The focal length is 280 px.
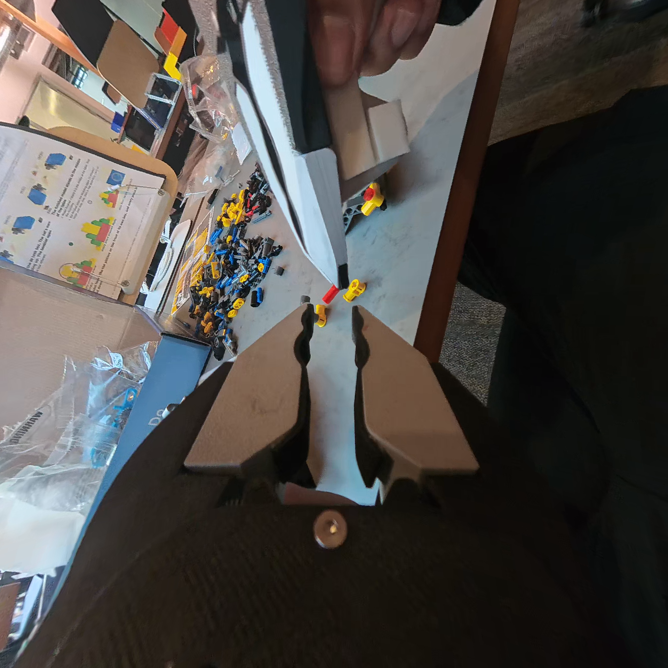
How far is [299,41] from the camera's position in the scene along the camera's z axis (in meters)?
0.08

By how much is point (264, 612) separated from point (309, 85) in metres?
0.13

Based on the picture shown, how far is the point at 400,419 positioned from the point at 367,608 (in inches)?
1.56

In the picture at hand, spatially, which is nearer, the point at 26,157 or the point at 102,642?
the point at 102,642

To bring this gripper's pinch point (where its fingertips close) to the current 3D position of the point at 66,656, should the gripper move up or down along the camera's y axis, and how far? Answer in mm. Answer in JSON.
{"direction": "down", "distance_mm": 58}

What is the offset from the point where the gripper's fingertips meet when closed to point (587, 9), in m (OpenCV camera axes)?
(0.710, -0.893, 0.633)

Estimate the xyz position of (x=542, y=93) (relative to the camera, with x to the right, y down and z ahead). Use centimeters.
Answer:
(63.9, -73.8, 85.8)

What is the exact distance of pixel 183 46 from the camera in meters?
1.70

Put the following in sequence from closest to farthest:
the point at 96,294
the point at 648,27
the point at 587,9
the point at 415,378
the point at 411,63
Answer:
the point at 415,378 < the point at 411,63 < the point at 96,294 < the point at 648,27 < the point at 587,9

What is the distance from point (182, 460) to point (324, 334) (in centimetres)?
14.8

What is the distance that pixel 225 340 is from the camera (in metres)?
0.32

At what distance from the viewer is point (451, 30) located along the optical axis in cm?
20.3

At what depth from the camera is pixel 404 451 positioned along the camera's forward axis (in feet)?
0.22

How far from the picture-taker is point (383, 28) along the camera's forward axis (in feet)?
0.37

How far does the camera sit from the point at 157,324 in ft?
1.07

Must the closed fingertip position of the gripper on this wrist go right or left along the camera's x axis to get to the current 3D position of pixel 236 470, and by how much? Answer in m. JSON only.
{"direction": "left", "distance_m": 0.022}

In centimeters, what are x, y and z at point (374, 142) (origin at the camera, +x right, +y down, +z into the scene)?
(1.7, -8.0, 11.8)

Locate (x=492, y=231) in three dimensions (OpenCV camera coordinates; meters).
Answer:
(0.142, -0.091, 0.251)

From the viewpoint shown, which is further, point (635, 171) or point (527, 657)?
point (635, 171)

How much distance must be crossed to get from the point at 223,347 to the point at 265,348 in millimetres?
239

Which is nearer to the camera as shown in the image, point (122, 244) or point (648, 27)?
point (122, 244)

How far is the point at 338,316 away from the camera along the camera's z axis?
20.2cm

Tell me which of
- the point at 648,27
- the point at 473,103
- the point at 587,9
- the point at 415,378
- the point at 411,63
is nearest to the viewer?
the point at 415,378

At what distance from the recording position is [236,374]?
0.293ft

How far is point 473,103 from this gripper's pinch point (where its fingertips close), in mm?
155

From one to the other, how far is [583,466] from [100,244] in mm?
738

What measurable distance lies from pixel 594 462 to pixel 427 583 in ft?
0.81
